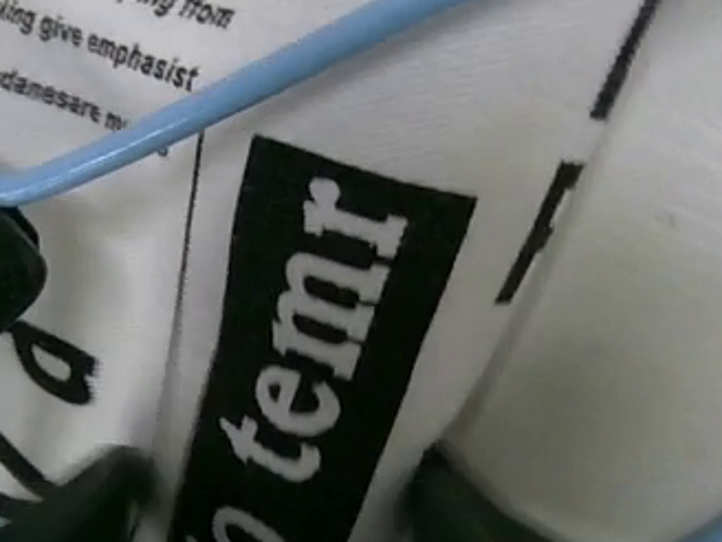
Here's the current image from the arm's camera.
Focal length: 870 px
The Euclidean distance from the point at x=679, y=529 to the trousers at x=298, y=320 measures 3 inches.
The camera is separated from the point at x=84, y=432 by 6 inches.
The range from the camera to the trousers at x=298, y=320 is 5 inches.
The point at x=502, y=20 lies at roughly 4 inches from the camera.
Given the point at x=679, y=529 and the point at x=7, y=349, the farther one from the lens is the point at x=7, y=349.
Looking through the camera, the point at x=23, y=190 is about 4 inches away.
From the lens, the point at x=71, y=23 is about 5 inches away.
The range from the camera to the point at x=3, y=382 is 6 inches.
